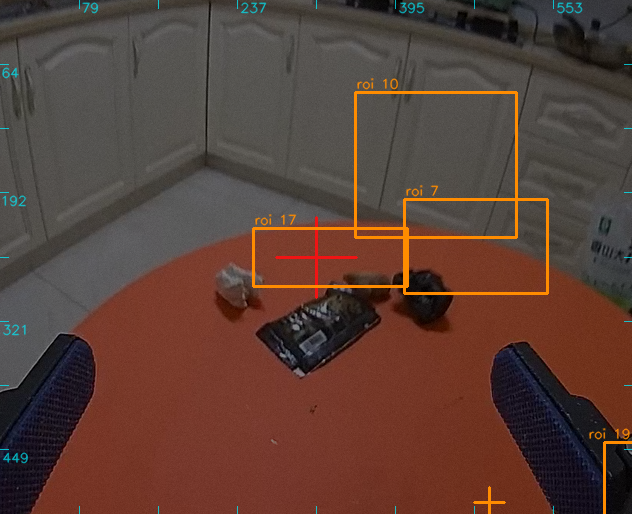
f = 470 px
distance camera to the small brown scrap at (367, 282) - 0.43 metres
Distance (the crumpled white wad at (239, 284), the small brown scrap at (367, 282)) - 0.11 metres
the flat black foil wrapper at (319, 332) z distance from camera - 0.39 metres
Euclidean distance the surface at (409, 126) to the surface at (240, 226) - 0.73 metres
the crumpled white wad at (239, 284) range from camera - 0.40 metres
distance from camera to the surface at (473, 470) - 0.29 metres
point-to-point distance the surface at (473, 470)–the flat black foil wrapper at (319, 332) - 0.16 metres
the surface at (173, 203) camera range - 1.94 metres
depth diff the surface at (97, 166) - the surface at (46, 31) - 0.42 metres
